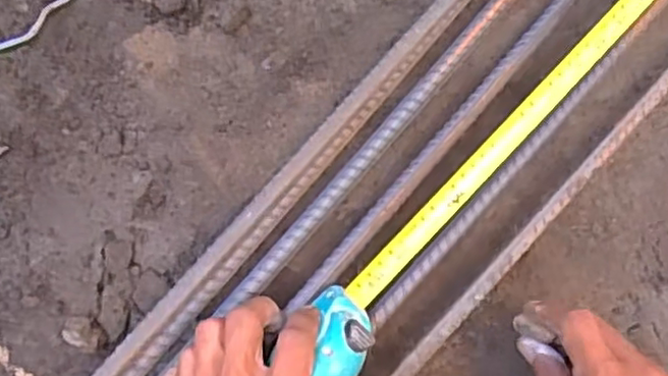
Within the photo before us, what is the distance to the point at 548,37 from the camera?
47.4 cm

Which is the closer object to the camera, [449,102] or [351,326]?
[351,326]

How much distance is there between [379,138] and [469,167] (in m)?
0.06

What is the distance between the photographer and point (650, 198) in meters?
0.49

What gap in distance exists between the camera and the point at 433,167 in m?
0.45

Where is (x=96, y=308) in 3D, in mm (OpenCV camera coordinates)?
(-160, 81, 457)

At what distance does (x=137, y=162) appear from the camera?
472mm

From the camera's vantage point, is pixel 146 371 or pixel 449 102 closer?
pixel 146 371

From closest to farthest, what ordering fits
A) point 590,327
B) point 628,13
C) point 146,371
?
point 590,327 < point 146,371 < point 628,13

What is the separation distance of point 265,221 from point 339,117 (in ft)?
0.28

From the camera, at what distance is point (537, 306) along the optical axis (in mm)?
415

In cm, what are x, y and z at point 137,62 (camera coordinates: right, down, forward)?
(-13.6, -8.8, 46.6)

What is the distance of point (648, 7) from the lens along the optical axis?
18.39 inches

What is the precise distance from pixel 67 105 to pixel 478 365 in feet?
1.10

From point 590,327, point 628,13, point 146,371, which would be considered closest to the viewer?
point 590,327

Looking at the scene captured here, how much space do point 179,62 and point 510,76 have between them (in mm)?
234

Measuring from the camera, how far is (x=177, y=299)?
0.42 meters

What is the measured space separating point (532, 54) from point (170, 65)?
256 millimetres

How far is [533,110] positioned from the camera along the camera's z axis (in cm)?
45.2

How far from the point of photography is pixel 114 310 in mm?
458

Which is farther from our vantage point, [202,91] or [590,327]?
[202,91]

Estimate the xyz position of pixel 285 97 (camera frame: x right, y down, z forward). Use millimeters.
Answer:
(-34, -65, 476)

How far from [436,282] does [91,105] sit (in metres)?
0.27
